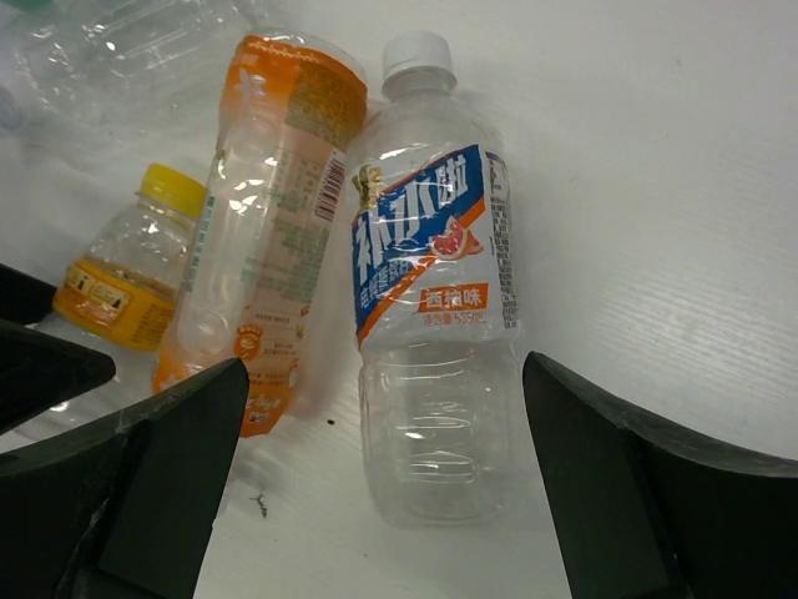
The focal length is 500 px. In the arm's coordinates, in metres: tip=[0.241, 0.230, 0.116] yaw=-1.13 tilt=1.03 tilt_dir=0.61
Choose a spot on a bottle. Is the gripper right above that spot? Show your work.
Bottle: pixel (437, 317)
Spot straight below the gripper: (415, 367)
Error right in the image ≈ 0.010 m
Error up in the image ≈ 0.017 m
Image right, in the arm's axes = (cos(yaw), sin(yaw)) = (cos(-1.13), sin(-1.13)) = (0.427, -0.904)
Image up, in the arm's axes = (-sin(yaw), cos(yaw)) = (0.904, 0.427)
Move = error right · image right + error up · image up = 0.010 · (0.427, -0.904) + 0.017 · (0.904, 0.427) = (0.020, -0.002) m
Target = tip + move = (0.241, 0.230) + (0.020, -0.002) = (0.261, 0.228) m
Length of the move = √(0.020² + (-0.002)²) = 0.02010 m
Lined up (within 0.02 m)? 0.02010 ≥ 0.02, so no
